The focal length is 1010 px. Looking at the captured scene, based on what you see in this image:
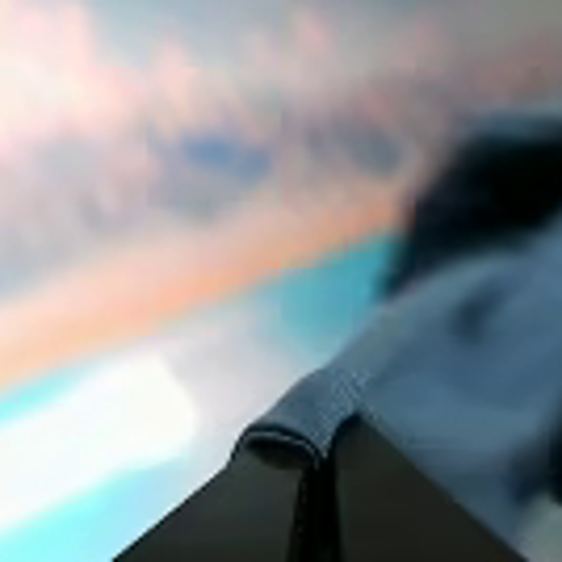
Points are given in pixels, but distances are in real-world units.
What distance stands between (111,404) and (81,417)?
0.02 meters

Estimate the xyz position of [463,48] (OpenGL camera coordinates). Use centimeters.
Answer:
(18.8, 24.0, -103.3)

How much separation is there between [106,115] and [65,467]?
0.29 metres

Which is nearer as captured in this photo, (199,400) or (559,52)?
(199,400)

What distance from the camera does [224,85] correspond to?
85.2 centimetres

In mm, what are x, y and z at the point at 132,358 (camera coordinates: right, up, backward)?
(-98, -51, -666)

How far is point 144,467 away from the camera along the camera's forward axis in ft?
2.05

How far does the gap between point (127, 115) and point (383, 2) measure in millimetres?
356

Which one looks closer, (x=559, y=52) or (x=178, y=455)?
(x=178, y=455)

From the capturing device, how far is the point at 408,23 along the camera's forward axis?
1.01 meters

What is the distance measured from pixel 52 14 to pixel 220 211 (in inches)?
8.37

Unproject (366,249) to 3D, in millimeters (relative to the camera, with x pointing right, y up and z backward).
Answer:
(70, 26, -821)

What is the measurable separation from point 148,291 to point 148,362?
0.197ft

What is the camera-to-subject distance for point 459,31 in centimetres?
104.6

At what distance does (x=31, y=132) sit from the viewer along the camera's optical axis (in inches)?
29.04

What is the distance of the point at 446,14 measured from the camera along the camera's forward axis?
1.05 m

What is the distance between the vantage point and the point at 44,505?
1.924 feet

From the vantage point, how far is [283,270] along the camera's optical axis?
770 mm

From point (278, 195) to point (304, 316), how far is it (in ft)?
0.37

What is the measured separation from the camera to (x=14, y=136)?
0.73 m
